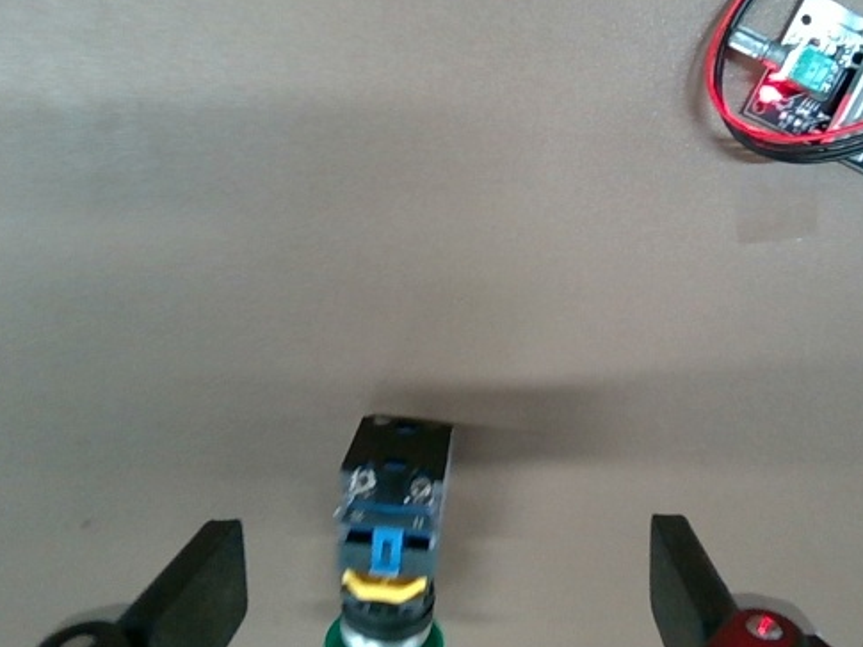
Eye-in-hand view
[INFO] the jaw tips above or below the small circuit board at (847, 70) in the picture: below
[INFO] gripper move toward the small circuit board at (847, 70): right by 10.6 cm, then up by 11.5 cm, then forward by 3.3 cm
